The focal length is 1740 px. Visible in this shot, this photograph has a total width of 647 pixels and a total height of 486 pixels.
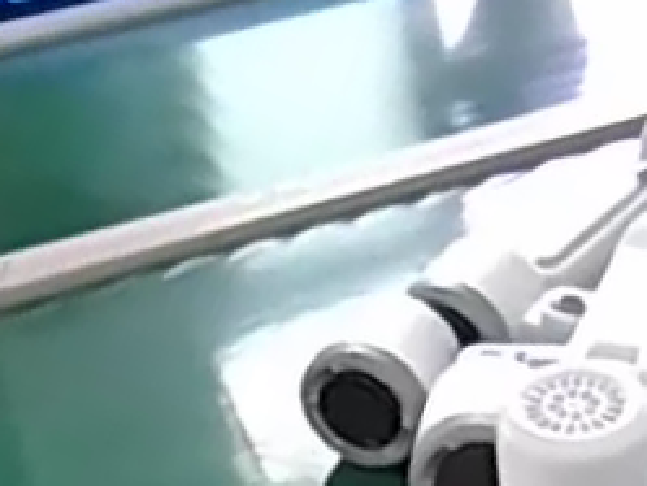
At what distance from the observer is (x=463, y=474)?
679 millimetres

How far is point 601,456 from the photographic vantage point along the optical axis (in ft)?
2.02

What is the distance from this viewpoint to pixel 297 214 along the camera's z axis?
95.9cm

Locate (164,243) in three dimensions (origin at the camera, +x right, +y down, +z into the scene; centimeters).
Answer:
(-8.5, 0.0, 94.3)

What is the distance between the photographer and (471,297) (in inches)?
30.14

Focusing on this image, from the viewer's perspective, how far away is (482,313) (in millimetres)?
765

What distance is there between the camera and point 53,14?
49.73 inches

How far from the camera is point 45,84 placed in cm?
129.8

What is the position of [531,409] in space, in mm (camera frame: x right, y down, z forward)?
(75, 60, 627)

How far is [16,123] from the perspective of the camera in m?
1.30

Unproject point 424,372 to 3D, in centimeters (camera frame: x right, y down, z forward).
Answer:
(4.3, 5.4, 73.1)

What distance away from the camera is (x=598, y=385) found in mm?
626
